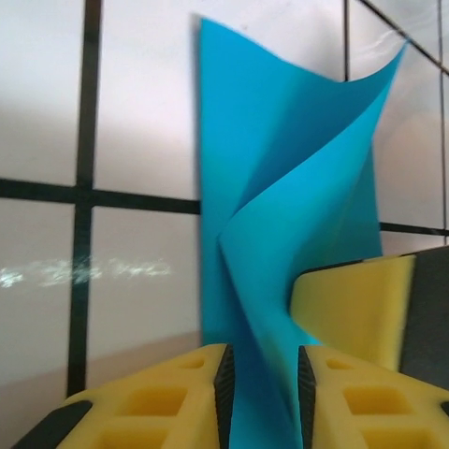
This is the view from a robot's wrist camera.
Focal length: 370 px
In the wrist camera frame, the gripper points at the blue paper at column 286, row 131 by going up.
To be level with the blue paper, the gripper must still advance 6cm.
